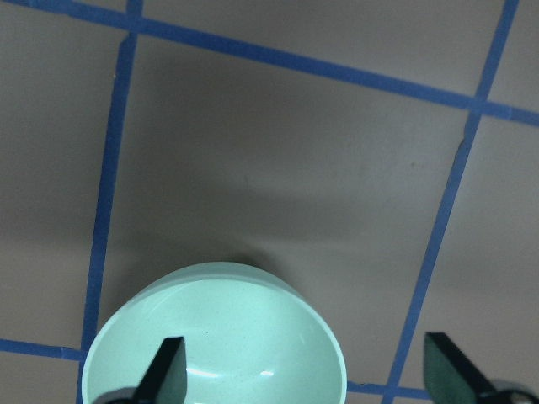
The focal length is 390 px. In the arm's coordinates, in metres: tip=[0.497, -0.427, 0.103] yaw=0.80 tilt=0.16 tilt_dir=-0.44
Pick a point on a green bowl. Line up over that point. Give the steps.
Green bowl: at (215, 337)
Where the gripper would land: (281, 246)
Offset right in the image ≈ -0.047 m
Offset up in the image ≈ -0.062 m
Image right, in the arm's axes = (cos(yaw), sin(yaw)) = (cos(0.80), sin(0.80)) = (0.697, 0.717)
Image up, in the arm's axes = (-sin(yaw), cos(yaw)) = (-0.717, 0.697)
Move = offset right × image right + offset up × image up = -0.047 × (0.697, 0.717) + (-0.062) × (-0.717, 0.697) = (0.012, -0.077) m
Goal = tip + move = (0.497, -0.427) + (0.012, -0.077) = (0.509, -0.504) m
Length of the move = √(0.012² + (-0.077)²) = 0.078 m
Lined up before moving (within 0.02 m)? 0.078 ≥ 0.02, so no
